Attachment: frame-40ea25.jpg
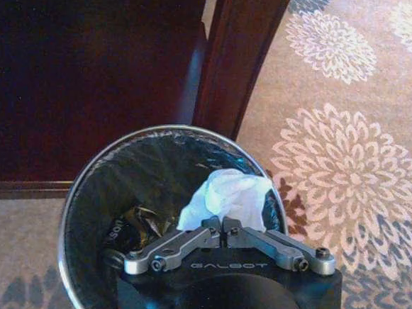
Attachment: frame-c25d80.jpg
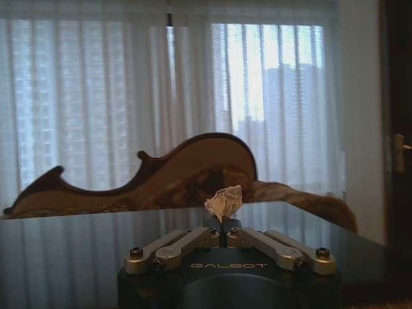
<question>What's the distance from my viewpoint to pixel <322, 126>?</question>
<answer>Around 273.6 centimeters</answer>
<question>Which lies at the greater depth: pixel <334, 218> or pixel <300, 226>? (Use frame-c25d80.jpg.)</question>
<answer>Pixel <334, 218></answer>
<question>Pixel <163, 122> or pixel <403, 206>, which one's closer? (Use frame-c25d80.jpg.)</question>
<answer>Pixel <403, 206></answer>
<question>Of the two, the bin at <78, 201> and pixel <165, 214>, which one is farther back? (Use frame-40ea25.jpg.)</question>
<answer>Pixel <165, 214></answer>
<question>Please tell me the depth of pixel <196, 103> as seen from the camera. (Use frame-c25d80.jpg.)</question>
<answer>Around 259.9 centimeters</answer>
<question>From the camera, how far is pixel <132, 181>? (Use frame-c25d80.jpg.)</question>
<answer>Around 191.3 centimeters</answer>
